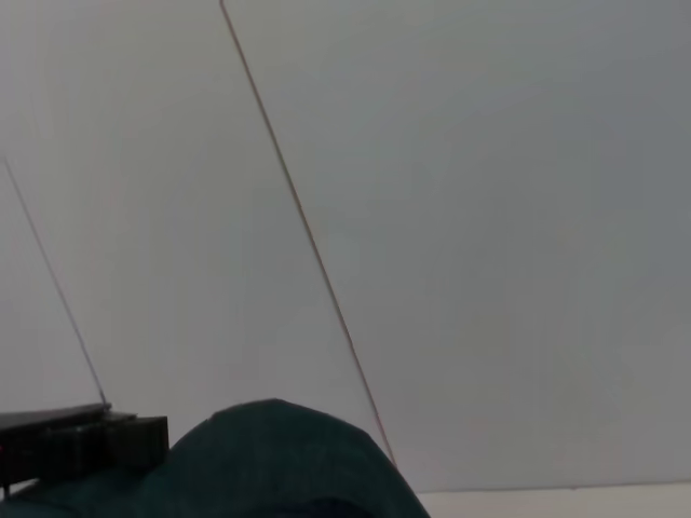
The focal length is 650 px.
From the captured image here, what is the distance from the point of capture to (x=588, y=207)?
0.423 meters

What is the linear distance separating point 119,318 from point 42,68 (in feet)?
0.875

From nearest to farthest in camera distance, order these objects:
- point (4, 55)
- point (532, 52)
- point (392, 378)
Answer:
point (532, 52) < point (392, 378) < point (4, 55)

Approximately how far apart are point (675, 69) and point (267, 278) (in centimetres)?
35.9

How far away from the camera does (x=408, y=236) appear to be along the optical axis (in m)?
0.502

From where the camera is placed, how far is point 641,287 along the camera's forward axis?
41.6cm

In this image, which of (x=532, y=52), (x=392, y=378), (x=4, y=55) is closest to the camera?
(x=532, y=52)

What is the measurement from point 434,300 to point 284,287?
0.480 ft

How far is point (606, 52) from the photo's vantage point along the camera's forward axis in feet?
1.293

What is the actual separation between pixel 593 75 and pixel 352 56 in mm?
177

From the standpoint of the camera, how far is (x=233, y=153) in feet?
1.874

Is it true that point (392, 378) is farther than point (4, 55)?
No

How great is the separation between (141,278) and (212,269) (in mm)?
99

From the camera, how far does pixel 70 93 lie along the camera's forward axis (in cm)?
65.2

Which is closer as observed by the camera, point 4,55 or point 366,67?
point 366,67

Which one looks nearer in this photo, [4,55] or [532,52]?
[532,52]

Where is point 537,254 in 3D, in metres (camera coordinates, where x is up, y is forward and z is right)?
(0.005, 0.449, 0.126)

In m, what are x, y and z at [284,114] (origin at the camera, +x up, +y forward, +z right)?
(0.120, 0.535, -0.056)

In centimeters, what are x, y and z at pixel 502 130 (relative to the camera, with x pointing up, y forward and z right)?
(8.9, 44.2, 10.1)

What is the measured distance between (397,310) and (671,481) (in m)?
0.221

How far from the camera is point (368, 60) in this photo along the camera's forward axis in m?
0.485

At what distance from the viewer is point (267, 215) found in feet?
1.870

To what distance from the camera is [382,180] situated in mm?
503
